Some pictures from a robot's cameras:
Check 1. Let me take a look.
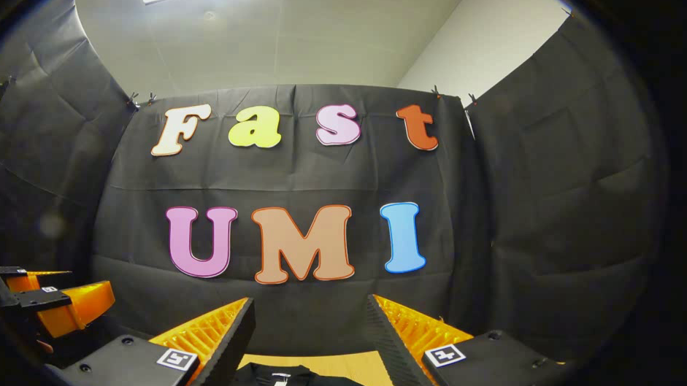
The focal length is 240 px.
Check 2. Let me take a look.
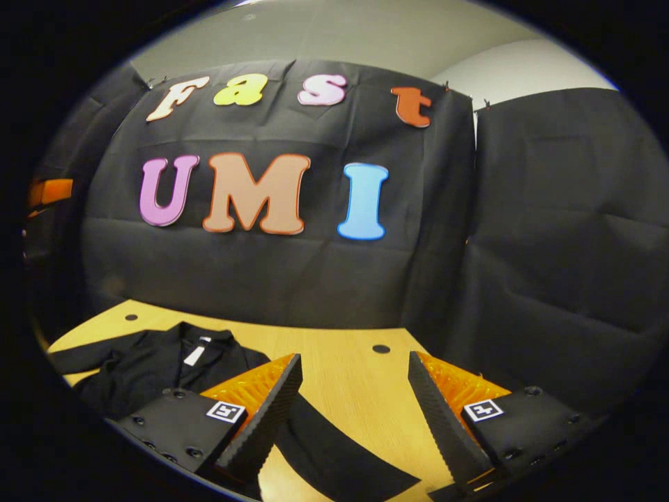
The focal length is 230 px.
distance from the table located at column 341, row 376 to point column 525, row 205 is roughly 95.9 cm
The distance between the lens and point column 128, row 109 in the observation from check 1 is 76.4 cm.
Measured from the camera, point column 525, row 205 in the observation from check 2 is 67.2 cm away.
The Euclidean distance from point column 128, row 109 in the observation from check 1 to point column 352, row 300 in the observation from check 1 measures 144.0 cm.
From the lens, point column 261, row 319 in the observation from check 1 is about 71.1 cm away.
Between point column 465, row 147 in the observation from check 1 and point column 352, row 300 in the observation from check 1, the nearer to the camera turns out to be point column 352, row 300 in the observation from check 1.
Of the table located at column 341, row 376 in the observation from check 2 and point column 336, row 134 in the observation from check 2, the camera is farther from point column 336, row 134 in the observation from check 2.
